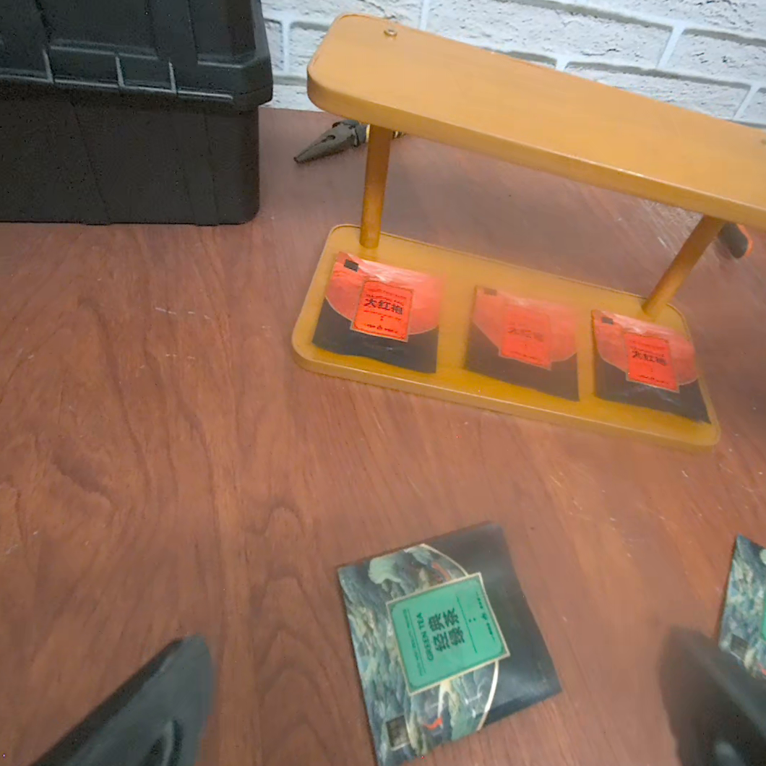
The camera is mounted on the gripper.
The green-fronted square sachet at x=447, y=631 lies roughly 0.152m from the fingertips.
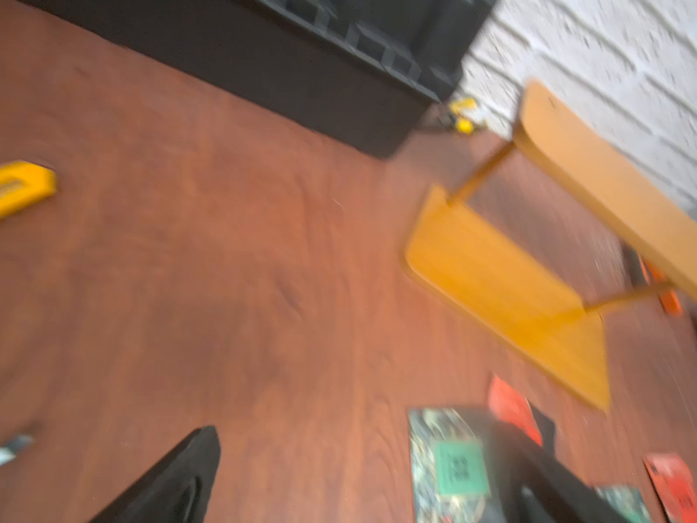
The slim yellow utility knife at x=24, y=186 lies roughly 0.259m from the fingertips.
